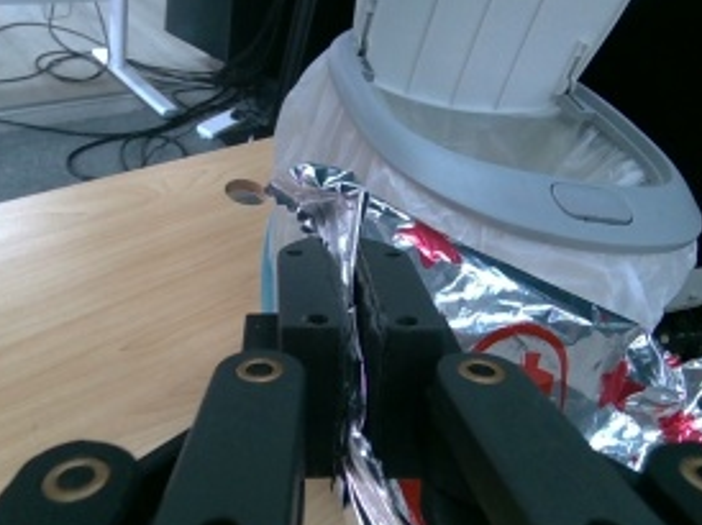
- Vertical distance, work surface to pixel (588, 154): 224 millimeters.
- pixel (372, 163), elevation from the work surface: 235 millimeters.
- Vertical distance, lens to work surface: 354 millimeters.
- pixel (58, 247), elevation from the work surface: 0 millimeters.
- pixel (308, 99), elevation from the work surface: 216 millimeters.
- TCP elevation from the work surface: 286 millimeters.
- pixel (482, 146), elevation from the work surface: 202 millimeters.
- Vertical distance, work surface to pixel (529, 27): 275 millimeters.
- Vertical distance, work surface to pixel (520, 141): 209 millimeters.
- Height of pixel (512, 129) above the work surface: 215 millimeters.
